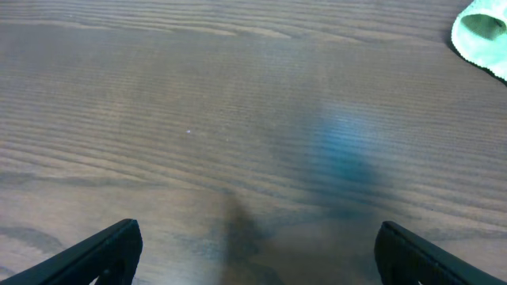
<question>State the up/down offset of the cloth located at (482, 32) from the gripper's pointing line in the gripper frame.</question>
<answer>Up: 5.9 centimeters</answer>
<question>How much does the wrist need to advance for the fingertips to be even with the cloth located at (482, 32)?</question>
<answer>19.8 centimeters</answer>
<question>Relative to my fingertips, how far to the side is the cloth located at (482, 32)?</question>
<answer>Right: 22.0 centimeters</answer>
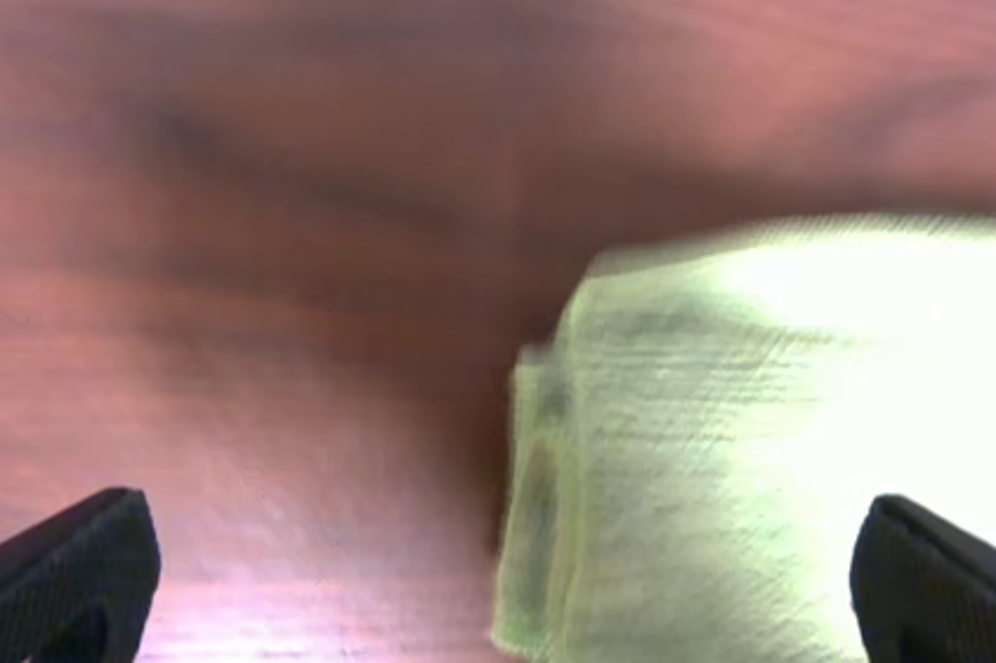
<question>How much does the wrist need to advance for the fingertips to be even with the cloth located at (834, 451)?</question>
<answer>6.8 centimeters</answer>
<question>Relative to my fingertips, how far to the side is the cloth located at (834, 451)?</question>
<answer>Right: 7.8 centimeters</answer>
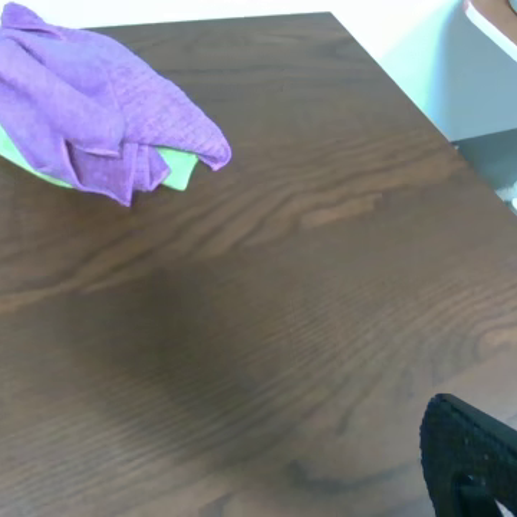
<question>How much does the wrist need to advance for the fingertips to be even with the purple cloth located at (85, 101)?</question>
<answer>31.7 centimeters</answer>
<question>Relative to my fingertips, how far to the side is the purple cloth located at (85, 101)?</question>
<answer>Left: 8.9 centimeters</answer>
